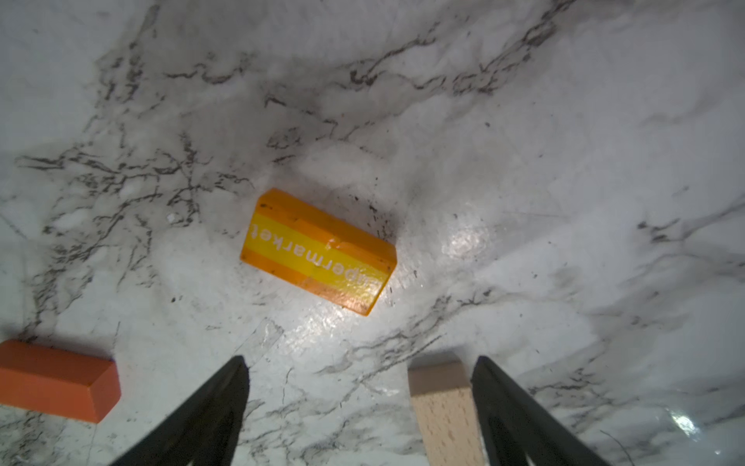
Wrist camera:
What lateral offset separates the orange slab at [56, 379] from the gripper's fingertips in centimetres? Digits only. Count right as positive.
-15.5
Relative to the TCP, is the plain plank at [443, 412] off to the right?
Yes.
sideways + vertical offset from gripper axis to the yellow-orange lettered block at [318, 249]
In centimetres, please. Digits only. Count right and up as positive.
[-1.6, +3.4]
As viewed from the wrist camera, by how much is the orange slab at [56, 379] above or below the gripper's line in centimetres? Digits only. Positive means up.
-3.9
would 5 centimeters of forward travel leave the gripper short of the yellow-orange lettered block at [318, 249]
No.
